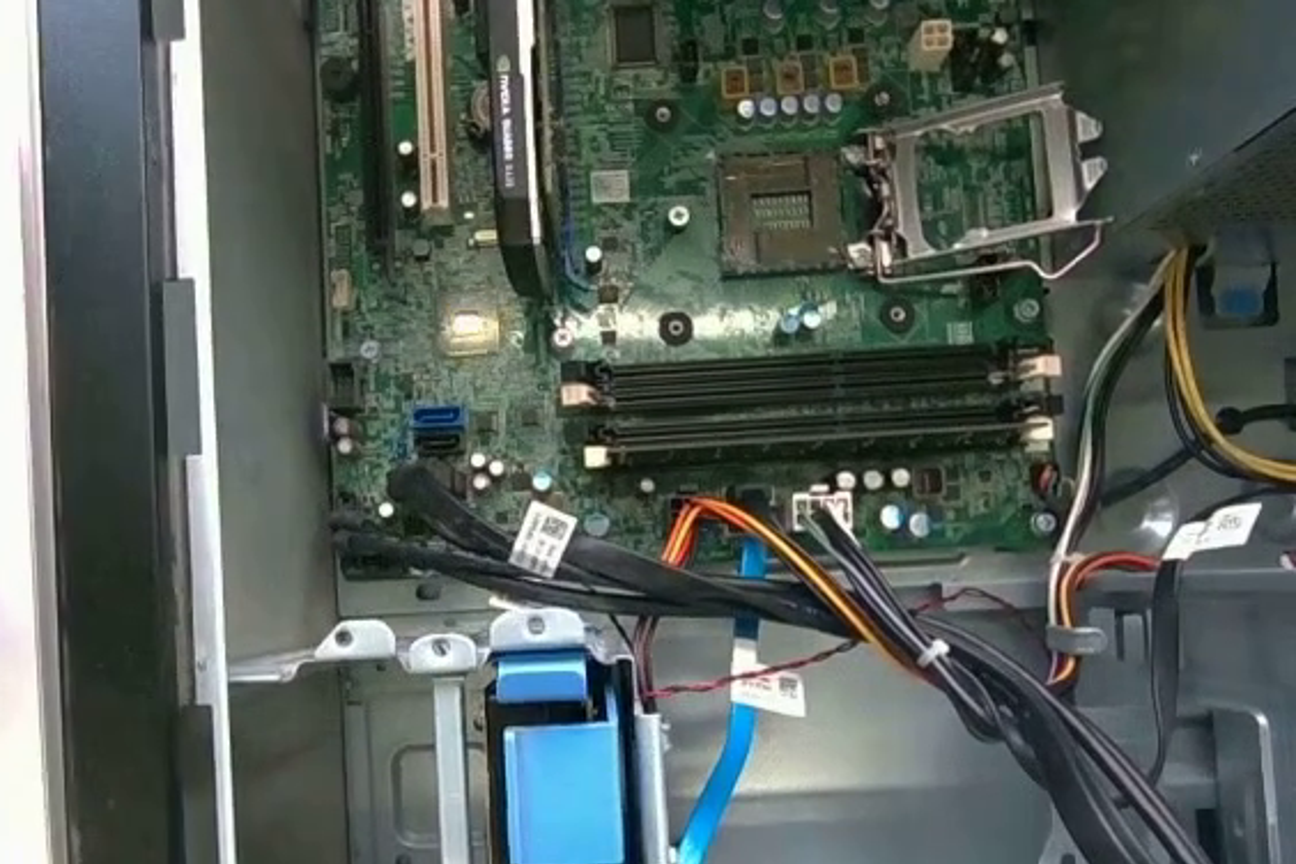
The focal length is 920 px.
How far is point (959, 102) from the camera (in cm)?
30.8
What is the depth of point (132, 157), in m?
0.157
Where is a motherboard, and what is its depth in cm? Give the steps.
Position in the image: (743, 207)
Opposite edges: (327, 278), (1042, 278)
Size in the image = 1042 − 327 = 715 px
Actual size ≈ 24.0 cm
Distance = focal length × actual size ÷ size in the image = 920 × 24.0 ÷ 715 = 30.9 cm
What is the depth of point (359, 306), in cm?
31.4
